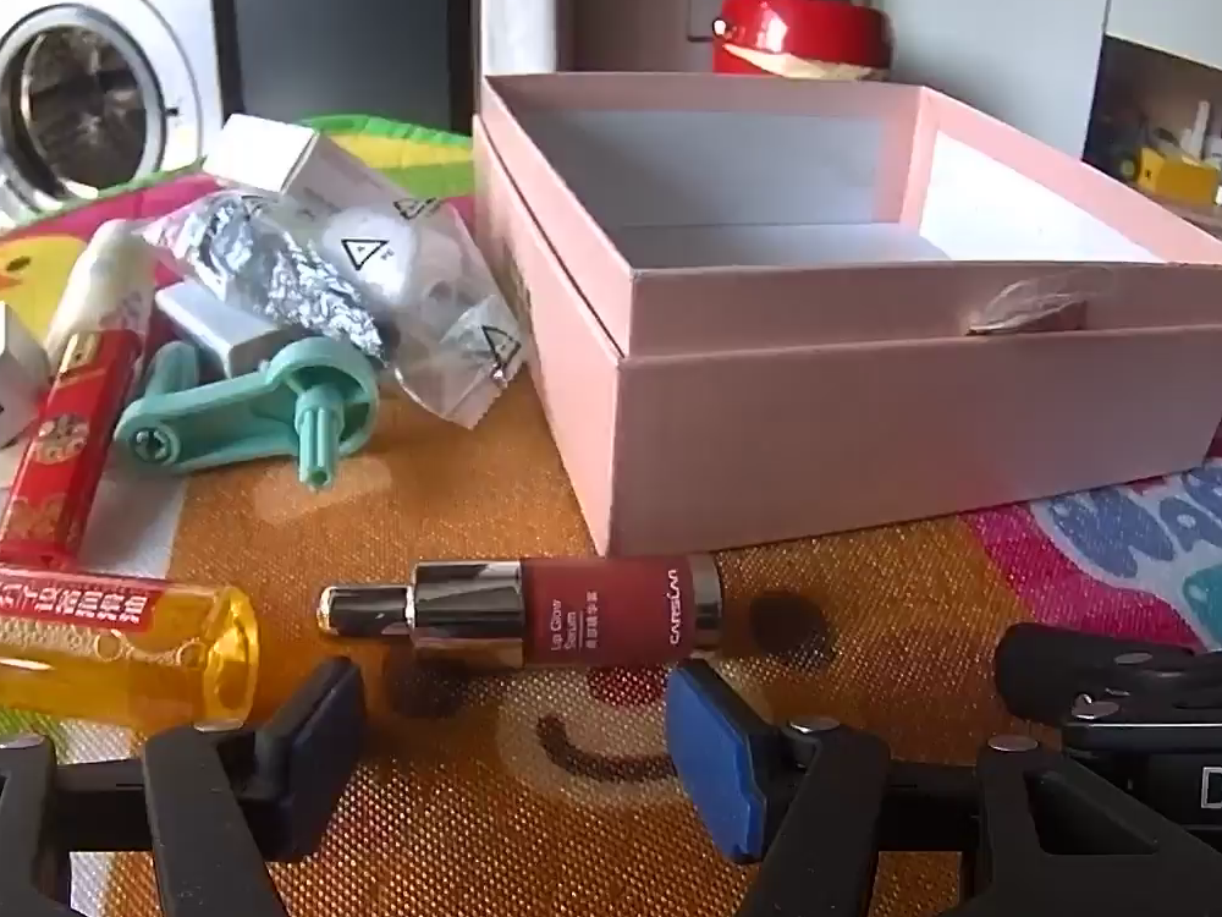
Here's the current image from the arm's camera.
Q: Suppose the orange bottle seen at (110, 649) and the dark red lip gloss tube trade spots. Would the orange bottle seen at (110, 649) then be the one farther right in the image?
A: yes
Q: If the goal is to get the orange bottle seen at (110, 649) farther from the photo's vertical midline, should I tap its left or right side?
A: right
